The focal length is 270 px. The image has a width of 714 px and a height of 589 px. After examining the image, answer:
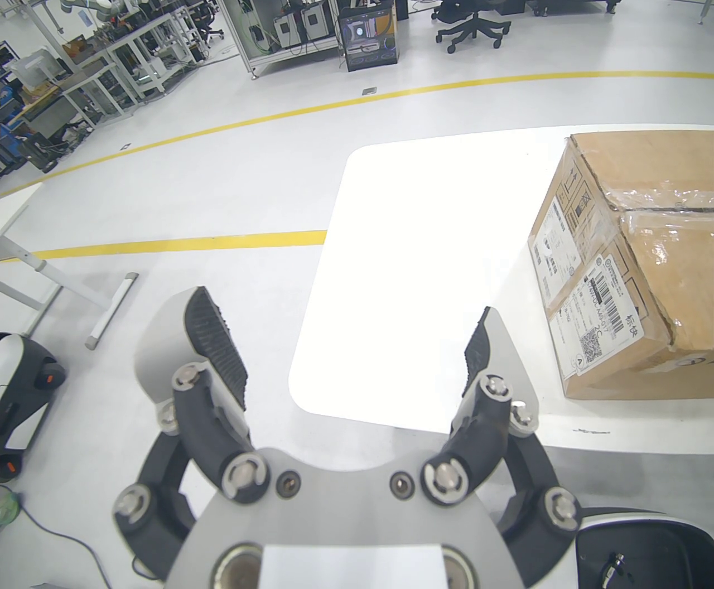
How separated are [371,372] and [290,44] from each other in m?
3.624

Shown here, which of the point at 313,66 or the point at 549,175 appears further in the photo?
the point at 313,66

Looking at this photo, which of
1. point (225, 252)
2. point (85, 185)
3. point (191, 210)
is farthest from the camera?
point (85, 185)

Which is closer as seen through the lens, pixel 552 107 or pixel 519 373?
pixel 519 373

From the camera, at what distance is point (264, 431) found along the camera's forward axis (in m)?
0.938

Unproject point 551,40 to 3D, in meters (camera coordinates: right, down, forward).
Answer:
(1.764, -2.210, 2.028)

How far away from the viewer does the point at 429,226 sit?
18.14 inches

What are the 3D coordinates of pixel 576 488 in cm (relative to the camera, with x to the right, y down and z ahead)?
(59.2, 49.0, 62.8)

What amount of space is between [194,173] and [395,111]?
1621 mm

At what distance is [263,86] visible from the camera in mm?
2757

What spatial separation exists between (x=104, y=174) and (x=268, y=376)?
304.7cm

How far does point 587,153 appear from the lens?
24.7 cm

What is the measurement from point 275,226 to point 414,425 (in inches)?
55.89

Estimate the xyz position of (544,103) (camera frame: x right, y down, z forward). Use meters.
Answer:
(1.255, -1.231, 1.572)

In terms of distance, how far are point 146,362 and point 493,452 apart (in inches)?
4.22

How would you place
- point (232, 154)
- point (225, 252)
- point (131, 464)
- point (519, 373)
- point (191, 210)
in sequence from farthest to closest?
point (232, 154) → point (191, 210) → point (225, 252) → point (131, 464) → point (519, 373)

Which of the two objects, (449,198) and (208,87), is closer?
(449,198)

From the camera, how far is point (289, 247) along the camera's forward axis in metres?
1.402

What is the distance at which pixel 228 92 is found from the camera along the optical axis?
9.525 feet

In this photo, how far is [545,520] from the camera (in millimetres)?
61

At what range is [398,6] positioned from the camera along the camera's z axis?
3.006 meters

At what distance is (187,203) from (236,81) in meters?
2.237

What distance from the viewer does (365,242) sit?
47.4cm
